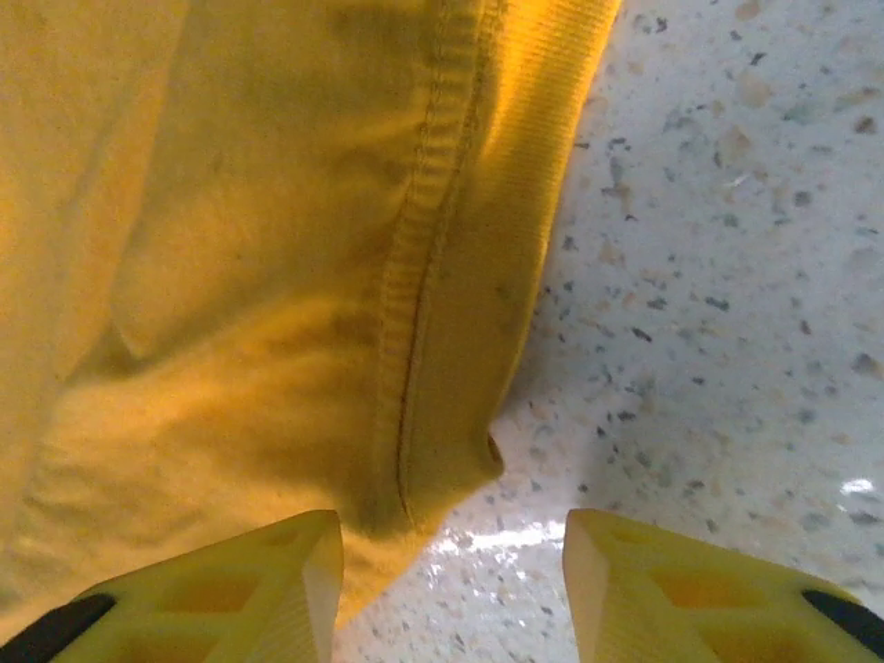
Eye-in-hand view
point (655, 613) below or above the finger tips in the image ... below
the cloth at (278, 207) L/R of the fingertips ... left
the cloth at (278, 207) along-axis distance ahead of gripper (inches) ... 1.1
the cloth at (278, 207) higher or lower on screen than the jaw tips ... higher
